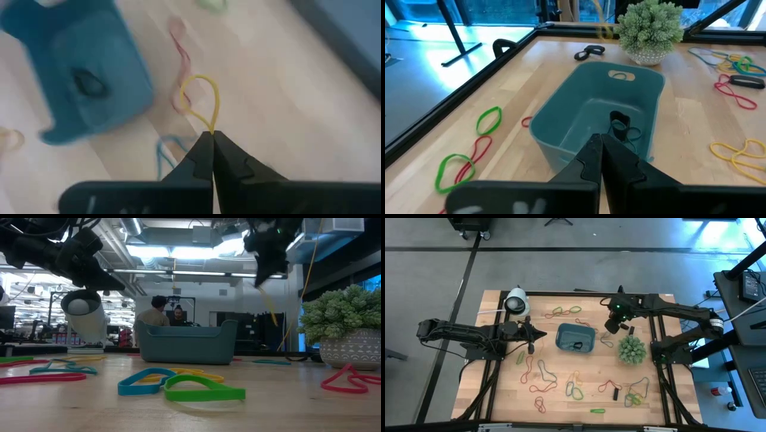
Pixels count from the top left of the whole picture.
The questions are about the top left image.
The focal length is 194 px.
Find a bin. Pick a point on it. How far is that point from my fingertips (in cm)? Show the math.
Where the fingertips would meet: at (209, 140), depth ≈ 10.9 cm
Bin: at (119, 65), depth ≈ 29.8 cm
Ahead = object depth - fingertip depth = 29.8 - 10.9 = 18.9 cm
Right of the fingertips ≈ -12.0 cm
Down from the fingertips ≈ -8.3 cm
Distance = sqrt(ahead^2 + right^2 + down^2) = sqrt(18.9^2 + (-12.0)^2 + (-8.3)^2) = 23.9 cm
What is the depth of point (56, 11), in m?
0.276
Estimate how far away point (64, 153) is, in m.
0.287
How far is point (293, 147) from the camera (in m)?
0.279
